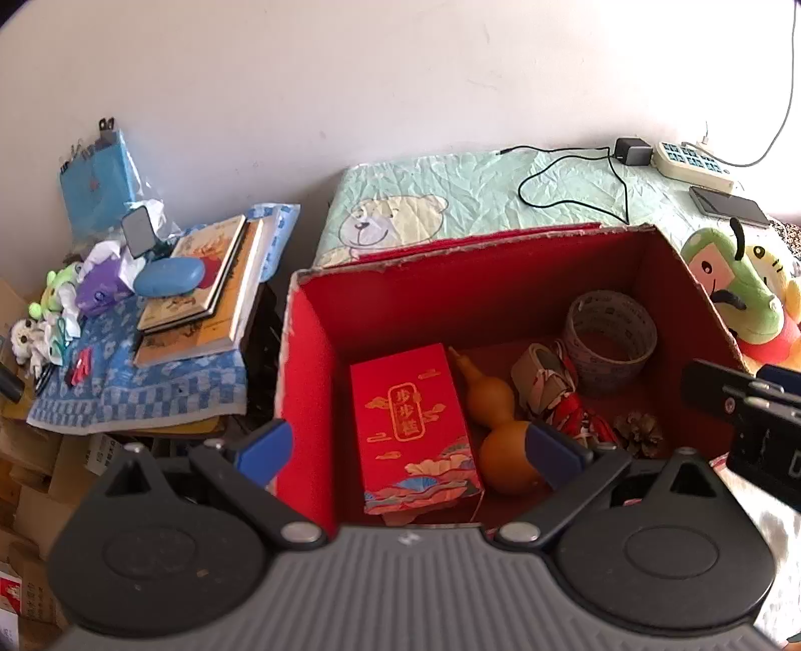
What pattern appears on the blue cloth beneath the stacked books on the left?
The cloth bears a blue and white checked pattern.
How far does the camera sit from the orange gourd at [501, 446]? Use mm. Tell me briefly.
It's about 247 mm away.
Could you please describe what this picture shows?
A robotic gripper is positioned before an open red box holding several assorted items, with cloth-covered surfaces, books and plush toys nearby.
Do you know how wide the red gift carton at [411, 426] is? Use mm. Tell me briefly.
It's about 80 mm across.
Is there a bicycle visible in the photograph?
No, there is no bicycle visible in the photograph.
